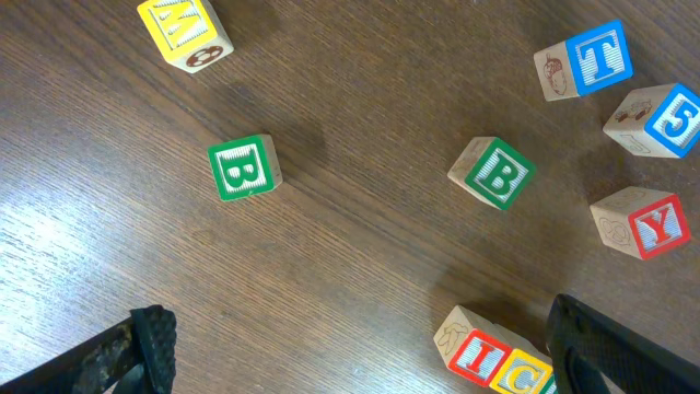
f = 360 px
Operator: What's the range from the camera to point (266,241)? Tell me briefly.
Robot: The range from the camera to point (266,241) is 0.225 metres.
Operator: Which object lies further away from the lens, point (553,78) or point (673,258)? Tell me briefly.
Robot: Seen from the camera, of point (553,78) and point (673,258) the further one is point (673,258).
Operator: How far away does point (394,100) sit from the point where this was shot? Tell me briefly.
Robot: The camera is separated from point (394,100) by 0.213 metres.
Operator: Quick one: depth of point (71,81)? Tell me briefly.
Robot: The depth of point (71,81) is 0.206 metres.
Operator: How distant is point (71,81) from point (266,241)? Tell me briefly.
Robot: distance from point (266,241) to point (71,81) is roughly 0.147 metres
